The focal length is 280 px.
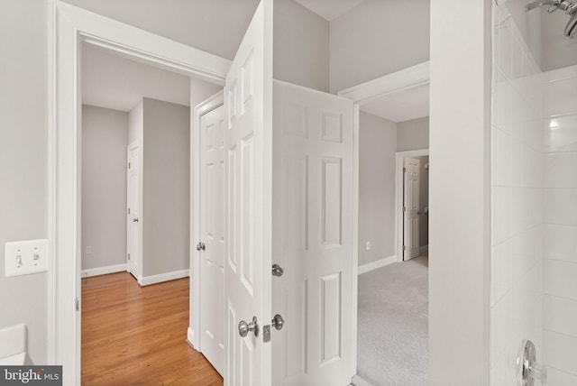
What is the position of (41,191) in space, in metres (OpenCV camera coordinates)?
(-0.96, -0.01, 1.08)

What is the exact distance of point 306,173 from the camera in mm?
1739

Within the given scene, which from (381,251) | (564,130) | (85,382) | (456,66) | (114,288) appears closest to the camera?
(456,66)

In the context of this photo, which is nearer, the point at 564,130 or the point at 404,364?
the point at 564,130

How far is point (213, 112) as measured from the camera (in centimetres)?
222

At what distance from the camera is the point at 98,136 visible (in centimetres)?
445

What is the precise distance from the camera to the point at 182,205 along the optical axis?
175 inches

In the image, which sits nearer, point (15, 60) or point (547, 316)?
point (15, 60)

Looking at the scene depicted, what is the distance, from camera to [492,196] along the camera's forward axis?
794 millimetres

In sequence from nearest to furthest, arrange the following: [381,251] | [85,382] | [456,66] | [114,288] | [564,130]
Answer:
[456,66], [564,130], [85,382], [114,288], [381,251]

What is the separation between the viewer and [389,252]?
5191 mm

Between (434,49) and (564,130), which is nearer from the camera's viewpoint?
(434,49)

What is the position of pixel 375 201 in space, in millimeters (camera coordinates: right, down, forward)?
(1521, 150, 4887)

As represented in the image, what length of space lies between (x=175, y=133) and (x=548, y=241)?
14.5 ft

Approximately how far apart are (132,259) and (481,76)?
4.97 meters

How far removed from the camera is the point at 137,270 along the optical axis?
13.7 ft

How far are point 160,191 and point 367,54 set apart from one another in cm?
350

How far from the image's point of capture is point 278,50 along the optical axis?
6.12ft

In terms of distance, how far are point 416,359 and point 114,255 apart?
4.53m

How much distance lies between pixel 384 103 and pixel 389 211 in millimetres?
2019

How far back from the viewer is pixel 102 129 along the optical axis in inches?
176

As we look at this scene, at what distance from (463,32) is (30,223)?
1618 mm

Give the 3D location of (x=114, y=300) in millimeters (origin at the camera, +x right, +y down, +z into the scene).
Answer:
(-2119, 1316, 3412)
